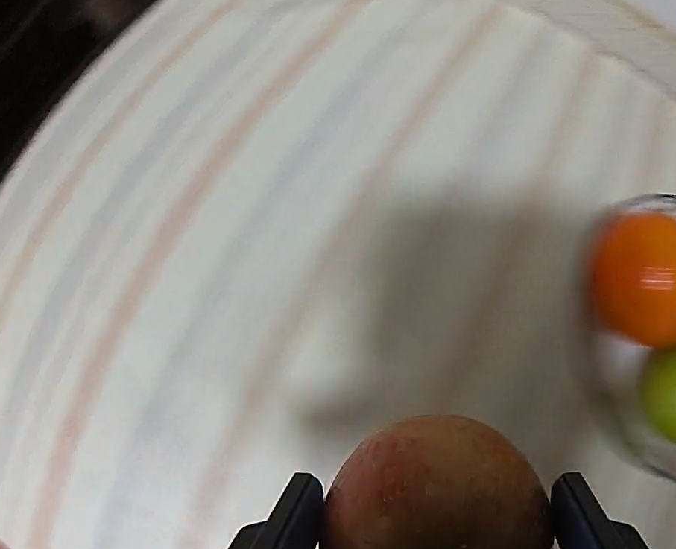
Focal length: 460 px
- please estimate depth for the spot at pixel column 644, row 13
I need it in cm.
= 24.6
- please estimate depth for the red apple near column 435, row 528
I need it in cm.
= 7.8
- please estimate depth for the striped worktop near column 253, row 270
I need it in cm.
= 22.2
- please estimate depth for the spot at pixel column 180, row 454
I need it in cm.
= 19.2
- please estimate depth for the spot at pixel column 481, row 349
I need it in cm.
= 20.8
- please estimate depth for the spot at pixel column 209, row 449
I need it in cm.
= 19.3
